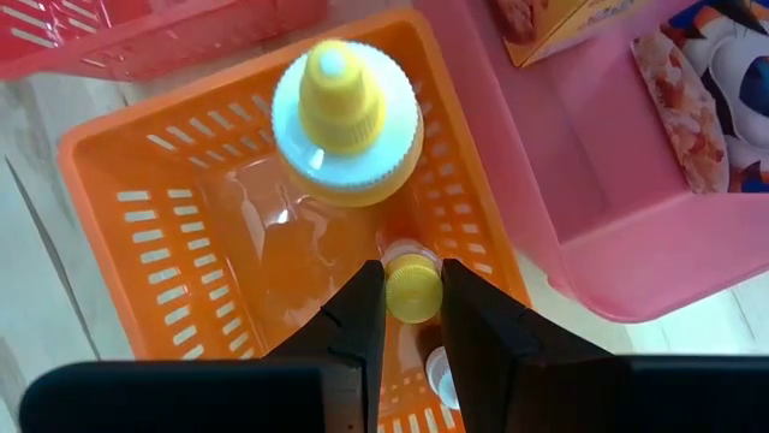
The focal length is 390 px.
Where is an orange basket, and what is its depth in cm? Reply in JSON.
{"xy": [228, 253], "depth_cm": 16.6}
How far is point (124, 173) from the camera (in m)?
0.124
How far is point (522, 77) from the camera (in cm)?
16.9
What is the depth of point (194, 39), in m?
0.133
